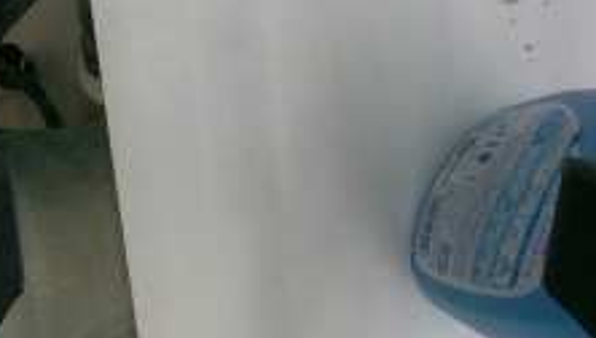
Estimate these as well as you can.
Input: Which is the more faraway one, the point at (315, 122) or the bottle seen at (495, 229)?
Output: I'd go with the point at (315, 122).
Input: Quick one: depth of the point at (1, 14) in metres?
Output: Somewhere near 0.411 m.
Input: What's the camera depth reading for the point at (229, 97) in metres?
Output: 0.252 m, roughly.
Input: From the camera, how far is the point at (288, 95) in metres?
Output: Maybe 0.254 m.
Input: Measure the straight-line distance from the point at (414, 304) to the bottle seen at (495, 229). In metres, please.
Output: 0.084 m
